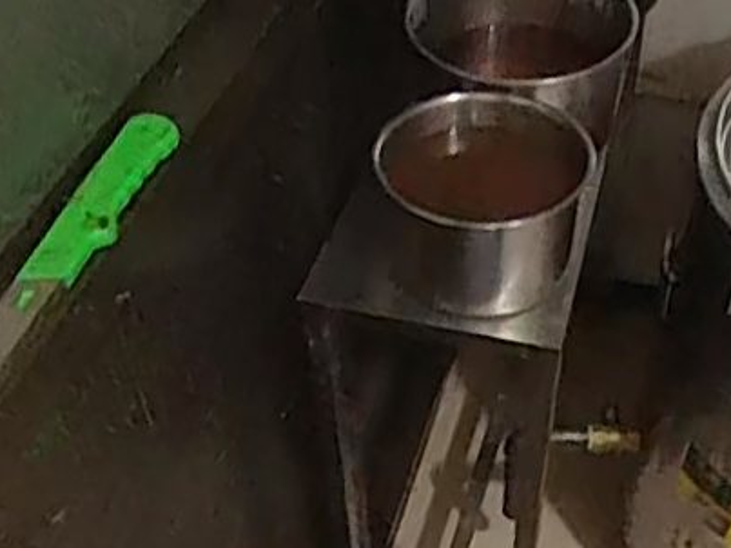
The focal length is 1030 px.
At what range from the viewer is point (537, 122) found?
0.984 metres

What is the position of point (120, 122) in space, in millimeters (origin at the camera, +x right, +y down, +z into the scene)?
(-169, -105, 720)

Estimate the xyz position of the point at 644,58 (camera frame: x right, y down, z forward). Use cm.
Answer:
(41.1, -31.6, 151.1)

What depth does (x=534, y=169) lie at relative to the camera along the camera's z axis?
101.9 cm

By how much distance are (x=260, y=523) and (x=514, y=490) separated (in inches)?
16.65

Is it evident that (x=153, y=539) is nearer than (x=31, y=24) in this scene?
No

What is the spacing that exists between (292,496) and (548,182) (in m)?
0.689

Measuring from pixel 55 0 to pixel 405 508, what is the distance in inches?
51.40

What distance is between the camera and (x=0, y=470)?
1381 mm

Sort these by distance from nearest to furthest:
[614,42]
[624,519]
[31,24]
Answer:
[31,24], [614,42], [624,519]

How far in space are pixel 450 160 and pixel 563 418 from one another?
0.699 metres

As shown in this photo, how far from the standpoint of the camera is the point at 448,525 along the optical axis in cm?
171.0

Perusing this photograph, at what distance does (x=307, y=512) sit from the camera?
1.515 meters

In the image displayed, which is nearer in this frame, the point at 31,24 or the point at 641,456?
the point at 31,24

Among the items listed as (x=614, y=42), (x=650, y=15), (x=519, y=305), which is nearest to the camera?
(x=519, y=305)

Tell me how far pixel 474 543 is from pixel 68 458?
680mm

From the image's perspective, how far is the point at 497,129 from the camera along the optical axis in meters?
1.007

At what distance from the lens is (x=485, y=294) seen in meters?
0.958

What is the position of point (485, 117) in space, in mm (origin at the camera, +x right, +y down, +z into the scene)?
(117, -153, 1003)

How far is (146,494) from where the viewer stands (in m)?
1.458

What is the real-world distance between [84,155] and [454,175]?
1.478ft

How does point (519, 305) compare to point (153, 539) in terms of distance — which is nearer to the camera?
point (519, 305)

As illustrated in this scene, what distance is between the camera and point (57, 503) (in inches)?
56.31
